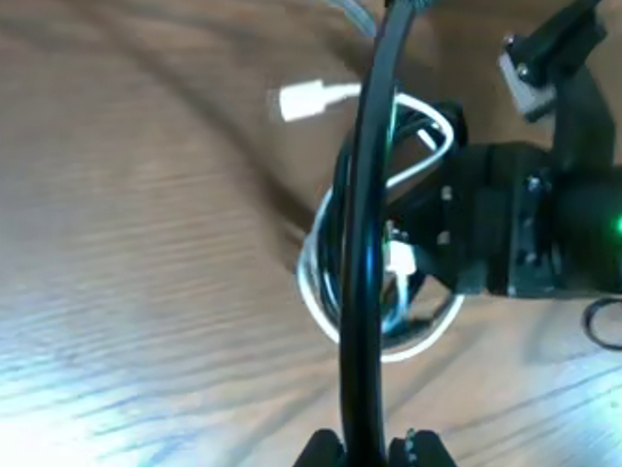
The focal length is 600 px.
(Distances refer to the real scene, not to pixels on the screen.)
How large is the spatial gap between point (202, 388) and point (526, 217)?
173 millimetres

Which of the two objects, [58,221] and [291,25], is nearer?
[58,221]

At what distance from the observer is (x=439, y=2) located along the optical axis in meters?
0.363

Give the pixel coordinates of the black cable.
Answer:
(378,197)

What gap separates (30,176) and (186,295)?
8.3cm

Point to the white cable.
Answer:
(430, 341)

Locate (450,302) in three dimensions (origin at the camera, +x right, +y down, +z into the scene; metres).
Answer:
(0.087, 0.043, 0.364)

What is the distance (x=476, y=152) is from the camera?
0.258m

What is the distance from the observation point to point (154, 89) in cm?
28.6

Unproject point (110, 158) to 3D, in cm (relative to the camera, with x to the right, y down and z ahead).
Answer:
(-8.7, -3.3, 27.7)

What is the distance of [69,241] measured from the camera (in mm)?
270

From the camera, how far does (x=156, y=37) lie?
0.937 ft

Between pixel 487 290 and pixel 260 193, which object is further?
pixel 260 193

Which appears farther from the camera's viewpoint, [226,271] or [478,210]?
[226,271]

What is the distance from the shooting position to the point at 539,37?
0.883 feet

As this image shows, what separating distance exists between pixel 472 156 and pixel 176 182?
137 mm

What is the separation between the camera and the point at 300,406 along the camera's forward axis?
0.323m

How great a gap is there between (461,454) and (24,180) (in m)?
0.295

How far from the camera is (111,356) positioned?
0.279 meters
